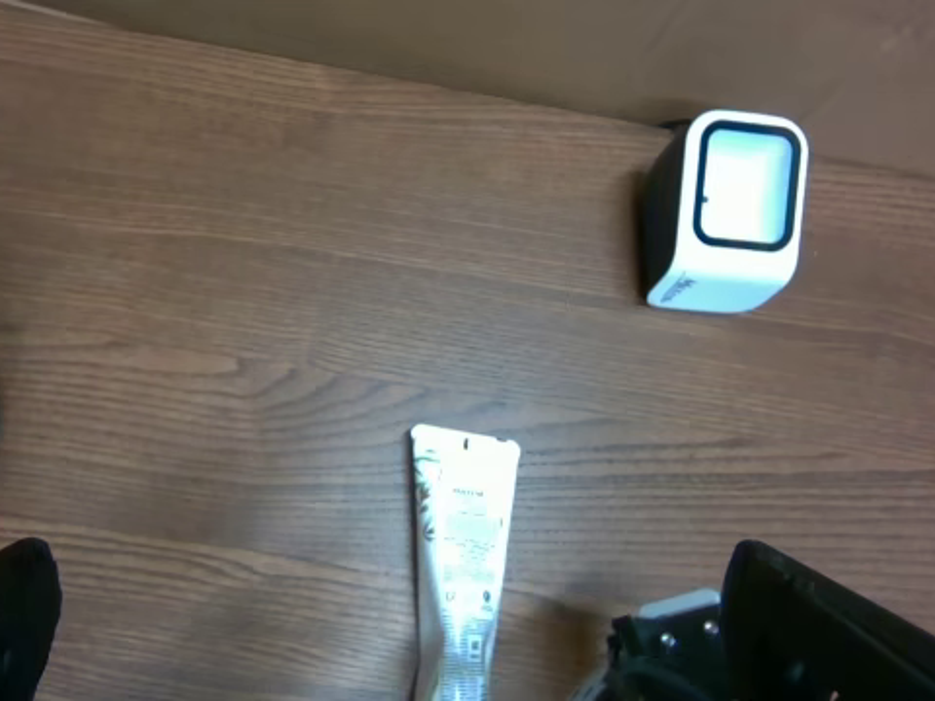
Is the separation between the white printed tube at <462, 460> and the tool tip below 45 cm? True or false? True
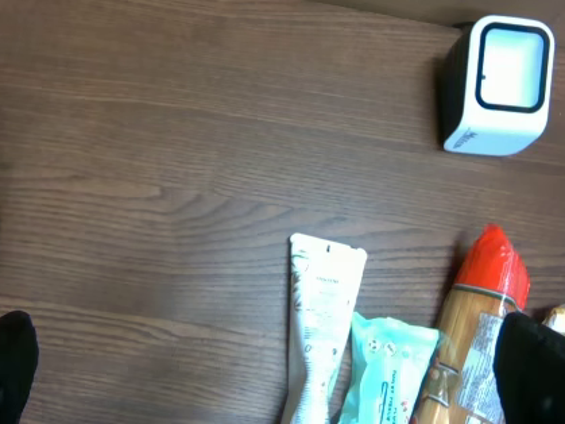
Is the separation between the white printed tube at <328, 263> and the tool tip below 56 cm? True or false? True
